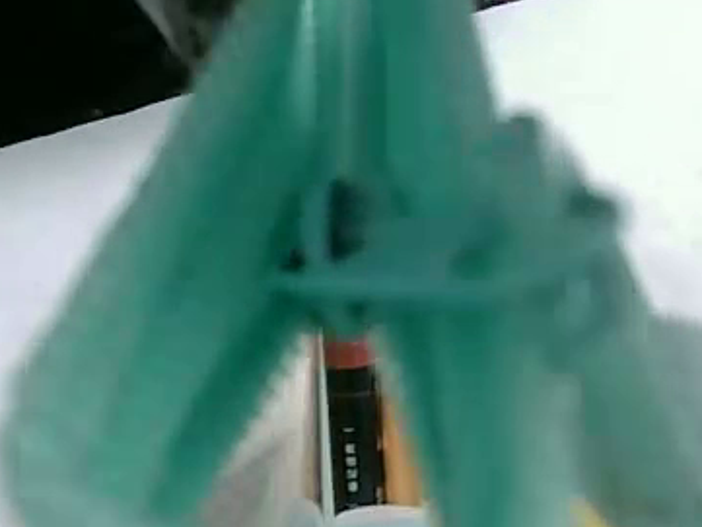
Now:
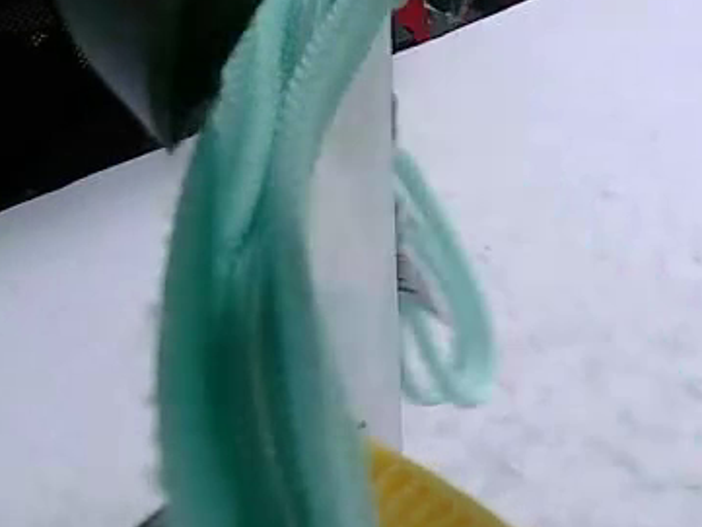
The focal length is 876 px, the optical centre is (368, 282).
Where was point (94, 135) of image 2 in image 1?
[164, 65]
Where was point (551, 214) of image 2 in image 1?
[646, 193]
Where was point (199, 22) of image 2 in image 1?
on the gripper
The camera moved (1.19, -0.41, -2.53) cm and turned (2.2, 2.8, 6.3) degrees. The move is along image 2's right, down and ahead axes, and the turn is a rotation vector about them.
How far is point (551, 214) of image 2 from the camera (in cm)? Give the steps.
In image 1: (646, 193)
Lens distortion: small
Without the rotation = (646, 193) rotated by (-2.2, -2.8, -6.3) degrees = (589, 201)
Parallax in x = 589 - 551 = 38 px
Pixels from centre = 589 - 368 = 221 px
Depth = (focal length * move right - pixels from centre * move ahead) / parallax = (876 * 1.19 - 221 * (-2.53)) / 38 = (1042.44 - (-559.13)) / 38 = 1601.57 / 38 = 42.1 cm
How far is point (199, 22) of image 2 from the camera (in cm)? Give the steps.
In image 1: it moves with the camera, so can't triangulate
Depth ~ 8.6 cm
